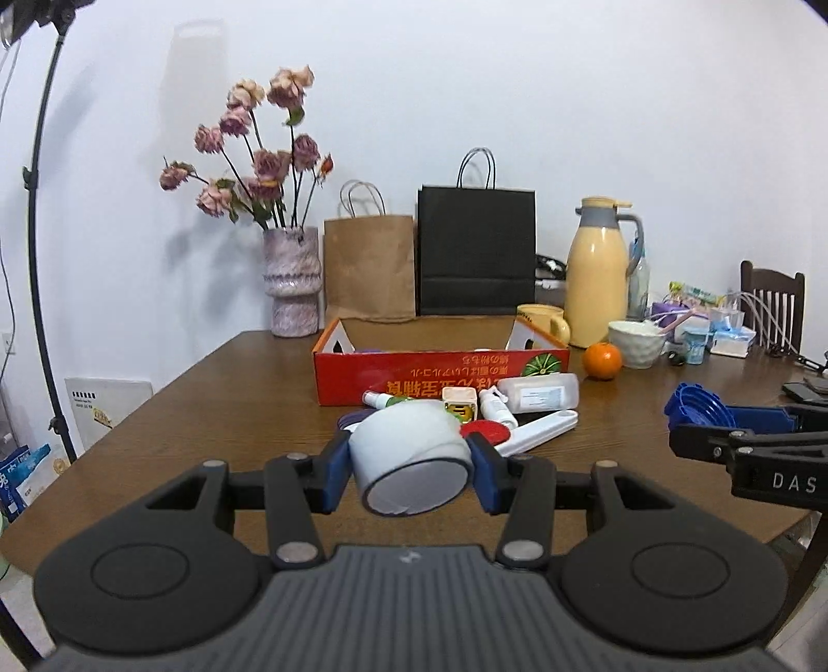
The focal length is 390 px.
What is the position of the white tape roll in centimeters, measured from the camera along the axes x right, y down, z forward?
(-0.1, 3.4, 12.1)
